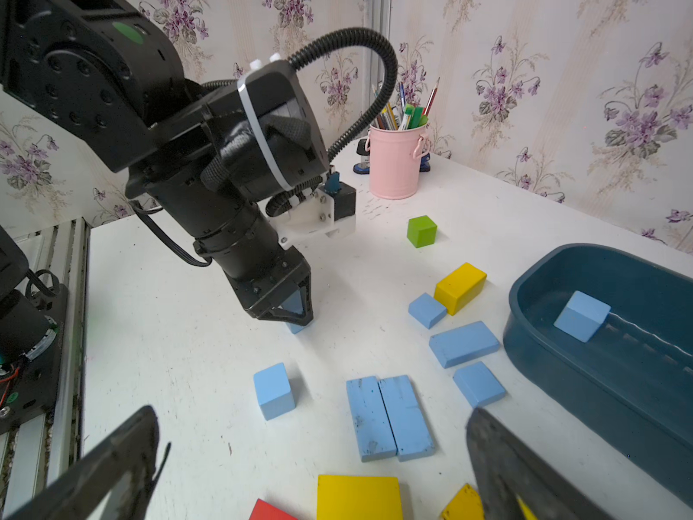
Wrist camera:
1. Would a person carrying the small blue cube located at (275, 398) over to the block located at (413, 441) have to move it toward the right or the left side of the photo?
right
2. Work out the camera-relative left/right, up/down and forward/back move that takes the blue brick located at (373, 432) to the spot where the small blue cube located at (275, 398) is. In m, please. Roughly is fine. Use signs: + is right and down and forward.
[-0.08, -0.02, 0.01]
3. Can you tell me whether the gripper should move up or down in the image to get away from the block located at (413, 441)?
up
